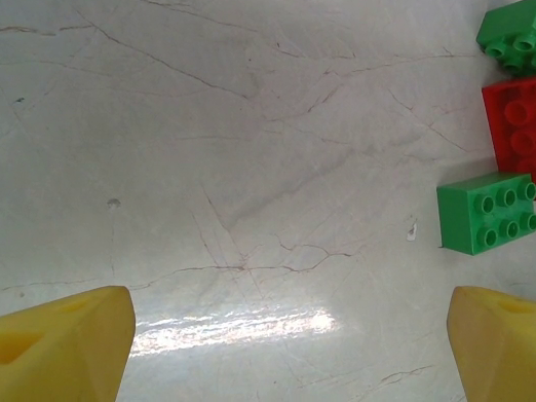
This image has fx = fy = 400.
Operator: If this image is rotated 90 degrees counterclockwise, would the red block located at (527, 111) end up below or above the gripper?
Robot: Above.
Operator: Sharing only one half of the picture, right or left, which half would mostly leave out the red block located at (527, 111)?
Robot: Left.
